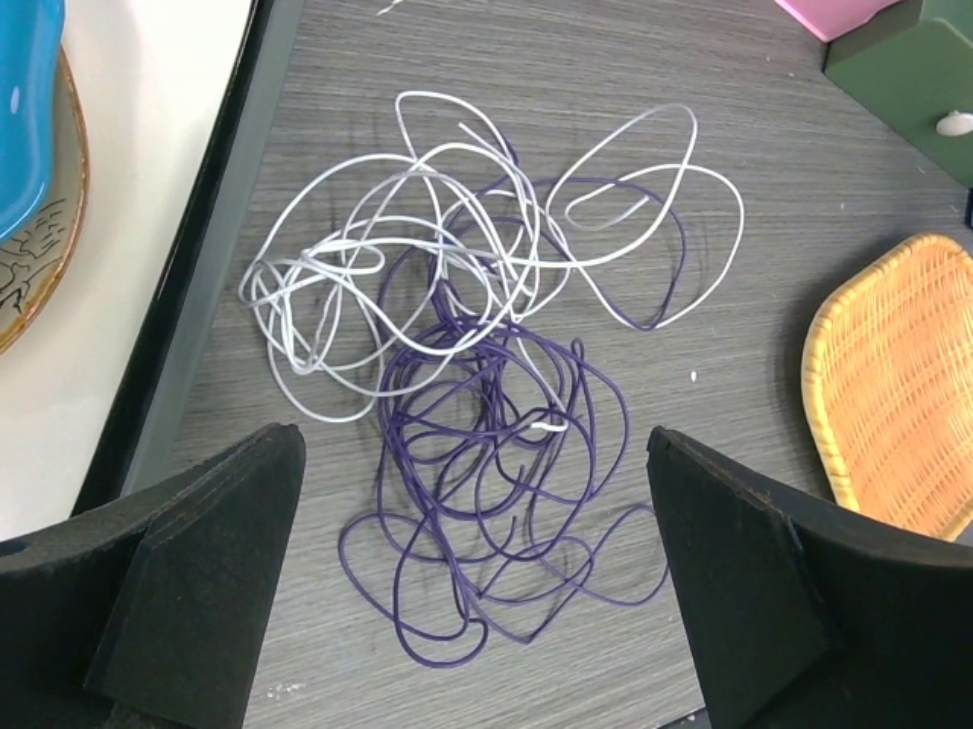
forward reach from the gripper tips to the green box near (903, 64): 11.2 in
the green box left-right relation to gripper: right
